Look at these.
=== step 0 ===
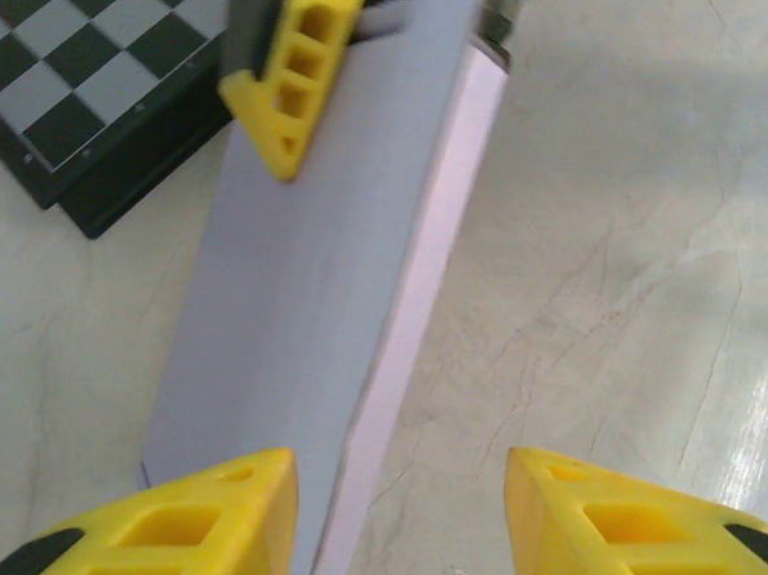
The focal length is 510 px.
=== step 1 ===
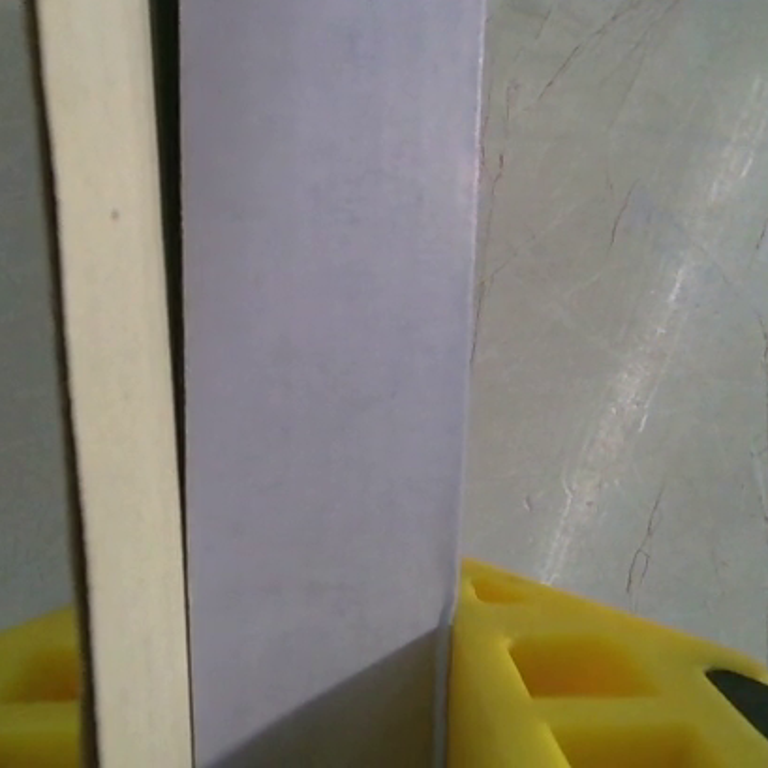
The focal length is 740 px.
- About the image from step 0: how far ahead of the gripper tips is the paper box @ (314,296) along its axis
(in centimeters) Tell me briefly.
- 6.2 centimeters.
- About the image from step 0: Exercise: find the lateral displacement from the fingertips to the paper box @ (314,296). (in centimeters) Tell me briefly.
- Roughly 2.4 centimeters left.
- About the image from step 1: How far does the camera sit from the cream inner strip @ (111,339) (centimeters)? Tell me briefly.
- Estimated at 4.8 centimeters.
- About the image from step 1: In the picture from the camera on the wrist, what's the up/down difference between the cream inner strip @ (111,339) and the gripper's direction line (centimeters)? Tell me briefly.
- 5.0 centimeters up.
